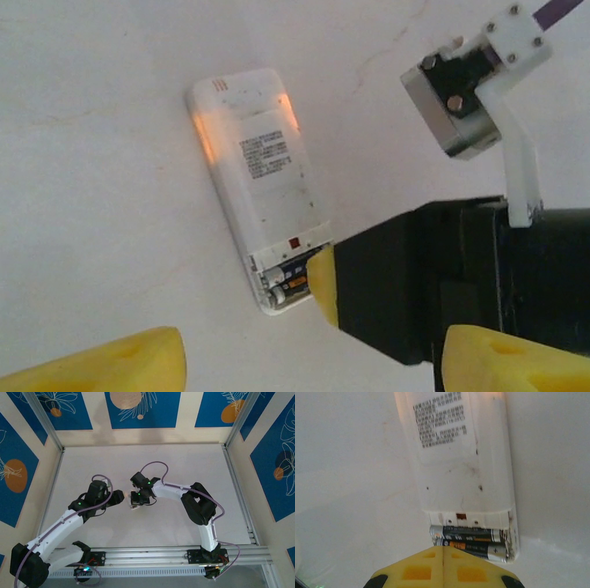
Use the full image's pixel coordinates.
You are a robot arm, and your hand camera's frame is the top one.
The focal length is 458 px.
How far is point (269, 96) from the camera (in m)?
0.242
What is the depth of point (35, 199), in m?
0.199
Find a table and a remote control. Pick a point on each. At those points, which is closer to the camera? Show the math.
Table: at (74, 76), depth: about 21.5 cm
Remote control: at (265, 175), depth: about 23.7 cm
Depths: 21.5 < 23.7
Answer: table
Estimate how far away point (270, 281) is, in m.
0.236
